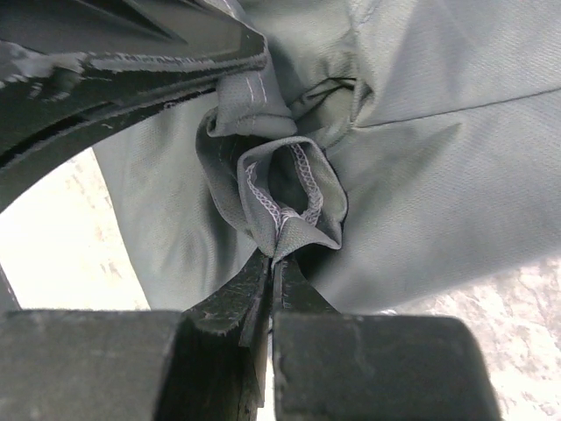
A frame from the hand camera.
From the camera's viewpoint, the closer of the point at (x=152, y=222) and the point at (x=472, y=232) is the point at (x=472, y=232).
The 3D distance between the grey marble-pattern tabletop at pixel (x=517, y=307) and the rolled hem at pixel (x=285, y=189) comes to 4.8 inches.
The real-world distance between the point at (x=341, y=186) and the point at (x=202, y=187) is approximately 3.3 inches.
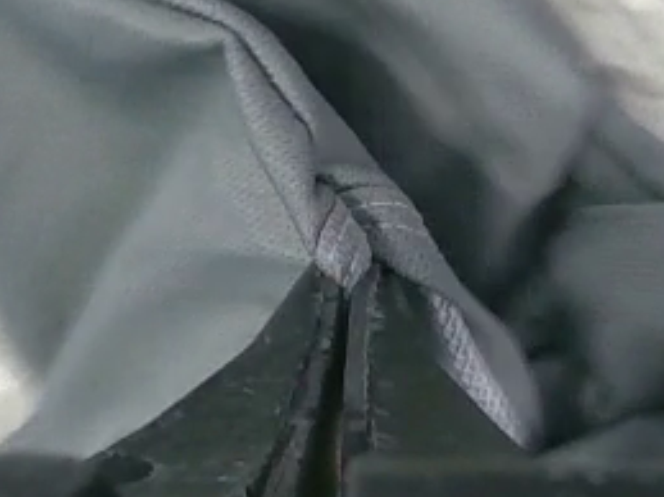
From the camera's viewpoint, the closer of the point at (x=308, y=411) and the shirt at pixel (x=139, y=116) is the point at (x=308, y=411).
The 3D distance between the point at (x=308, y=411) and the shirt at pixel (x=139, y=116) comes to 4.0 inches.
The real-world distance between the point at (x=52, y=206) and the point at (x=378, y=67) is approximately 2.9 inches.
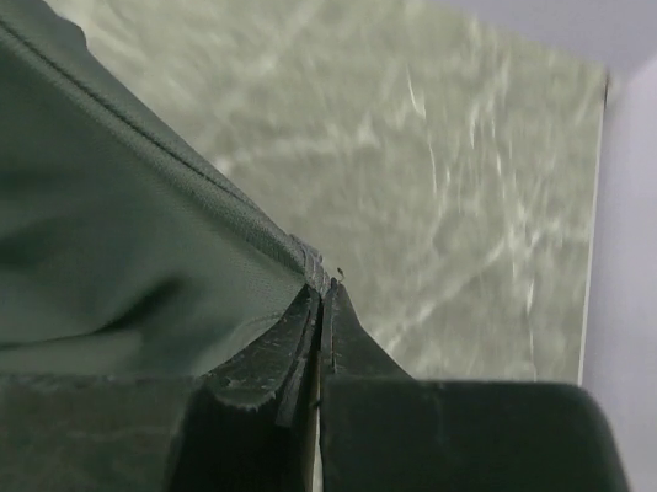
The 3D distance between the point at (x=581, y=37) and the point at (x=308, y=139) comes to 13.2 inches.
The real-world distance between the point at (x=336, y=119) and the point at (x=337, y=151) is approximately 1.4 inches.
